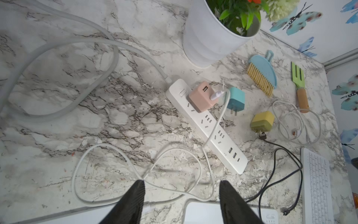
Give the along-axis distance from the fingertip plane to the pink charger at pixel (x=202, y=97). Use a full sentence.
Measured along the approach axis, the fingertips are short of the pink charger at pixel (x=202, y=97) by 0.134 m.

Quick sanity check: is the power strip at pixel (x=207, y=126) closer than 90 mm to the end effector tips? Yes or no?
No.

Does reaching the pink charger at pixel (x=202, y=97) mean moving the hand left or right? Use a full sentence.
Compared with the jaws, the pink charger at pixel (x=202, y=97) is off to the right.

